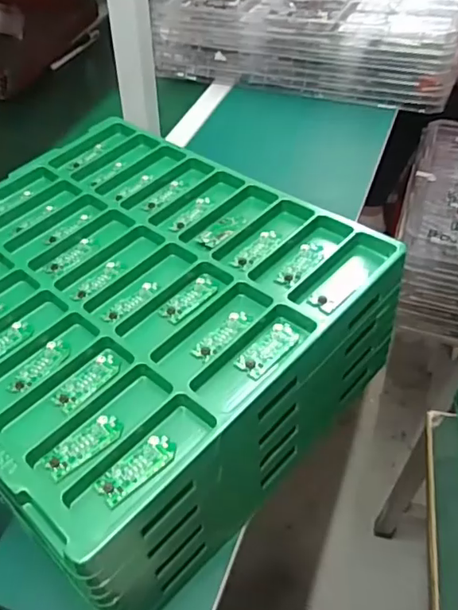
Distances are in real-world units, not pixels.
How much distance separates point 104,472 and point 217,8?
0.95 meters

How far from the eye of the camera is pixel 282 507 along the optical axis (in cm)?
117.1

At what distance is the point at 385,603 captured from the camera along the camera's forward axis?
105.1cm

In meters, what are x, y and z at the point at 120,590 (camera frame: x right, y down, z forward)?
(-0.072, 0.190, 0.337)

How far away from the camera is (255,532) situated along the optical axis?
113.6 centimetres

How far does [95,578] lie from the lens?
305 millimetres

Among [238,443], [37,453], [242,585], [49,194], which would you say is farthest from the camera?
[242,585]

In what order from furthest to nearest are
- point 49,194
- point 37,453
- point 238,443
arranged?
point 49,194 → point 238,443 → point 37,453

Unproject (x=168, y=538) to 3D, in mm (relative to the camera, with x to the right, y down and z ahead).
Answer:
(-43, 164, 360)

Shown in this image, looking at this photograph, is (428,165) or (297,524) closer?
(428,165)

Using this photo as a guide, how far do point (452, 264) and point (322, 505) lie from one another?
0.61 meters

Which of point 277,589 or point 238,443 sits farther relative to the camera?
point 277,589

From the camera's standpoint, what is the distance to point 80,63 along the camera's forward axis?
3.940 feet

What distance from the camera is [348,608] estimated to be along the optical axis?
107.0 centimetres

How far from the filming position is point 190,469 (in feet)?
1.13

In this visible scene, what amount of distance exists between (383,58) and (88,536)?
0.91 metres

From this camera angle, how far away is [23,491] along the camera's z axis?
1.050 feet

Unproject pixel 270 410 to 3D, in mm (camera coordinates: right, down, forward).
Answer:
(30, 80, 403)

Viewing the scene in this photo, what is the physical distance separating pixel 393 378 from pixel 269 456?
3.726 feet

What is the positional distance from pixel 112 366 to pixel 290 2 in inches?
34.69

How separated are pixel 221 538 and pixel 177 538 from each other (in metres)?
0.07

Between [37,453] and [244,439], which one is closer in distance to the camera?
[37,453]

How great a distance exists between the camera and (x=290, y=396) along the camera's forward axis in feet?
1.39
